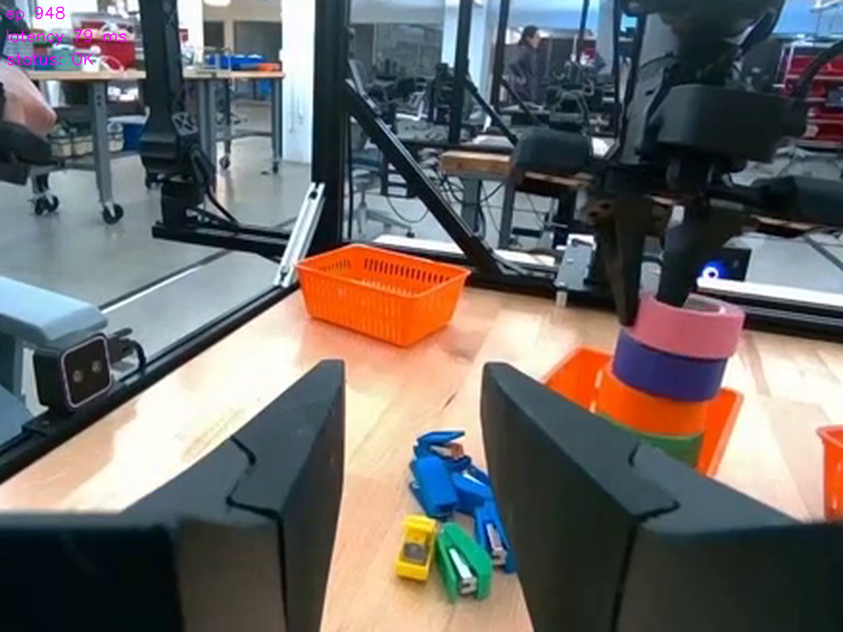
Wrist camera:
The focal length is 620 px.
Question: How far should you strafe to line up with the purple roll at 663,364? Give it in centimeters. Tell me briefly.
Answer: 15.2 centimetres right or so.

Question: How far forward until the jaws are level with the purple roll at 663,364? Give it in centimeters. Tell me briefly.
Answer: It's 20.7 centimetres.

